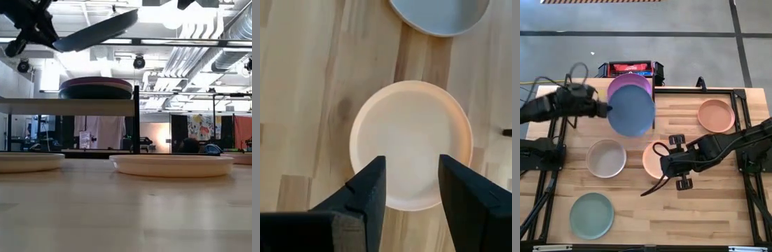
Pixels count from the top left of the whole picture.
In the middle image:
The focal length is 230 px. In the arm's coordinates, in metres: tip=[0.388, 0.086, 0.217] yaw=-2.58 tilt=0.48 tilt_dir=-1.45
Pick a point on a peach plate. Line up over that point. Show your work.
Peach plate: pixel (410, 144)
Going straight down, the gripper lands at: (366, 150)
Offset right in the picture ≈ 0.068 m
Offset up in the picture ≈ 0.009 m
Picture right, in the arm's axes = (cos(yaw), sin(yaw)) = (cos(-2.58), sin(-2.58)) = (-0.846, -0.533)
Picture up, in the arm's axes = (-sin(yaw), cos(yaw)) = (0.533, -0.846)
Move = offset right * picture right + offset up * picture up = 0.068 * (-0.846, -0.533) + 0.009 * (0.533, -0.846) = (-0.053, -0.044) m
Target = tip + move = (0.388, 0.086) + (-0.053, -0.044) = (0.335, 0.042) m
Distance to move = sqrt((-0.053)^2 + (-0.044)^2) = 0.069 m
Lined up to begin with (within 0.02 m)? 0.069 >= 0.02, so no
